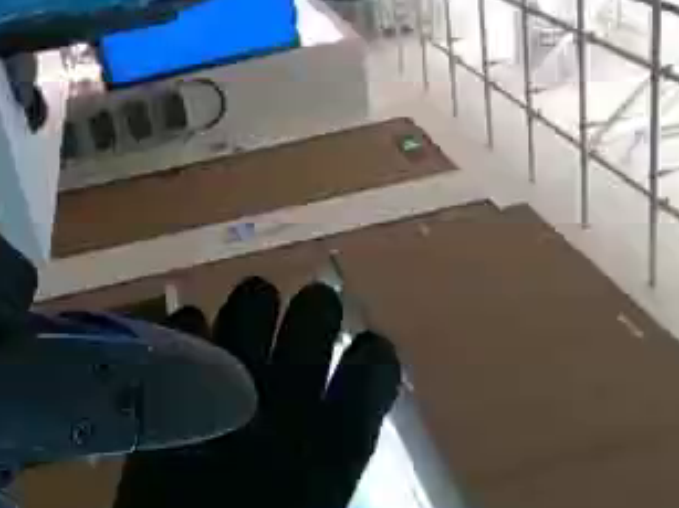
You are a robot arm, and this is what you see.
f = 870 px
Query: Could you estimate how far the spot at <675, 405> is from the camera, in metres? Digits only.
Result: 2.82
Query: is the spot at <598, 164> behind the spot at <131, 45> depth-wise
Reply YES or NO.
Result: YES
Query: is the spot at <660, 98> closer than 2 m to the camera
Reply YES or NO.
Result: NO
Query: Determine whether the spot at <578, 420> is located at a distance greater than 6 m from the camera. Reply YES or NO.
Result: NO
Query: Taking depth into account, what's the distance between the spot at <131, 45> and the spot at <578, 420>, in metres? Digits only.
Result: 1.94
Query: Report the depth value at the spot at <182, 58>. I need it in metres. Digits only.
Result: 1.40
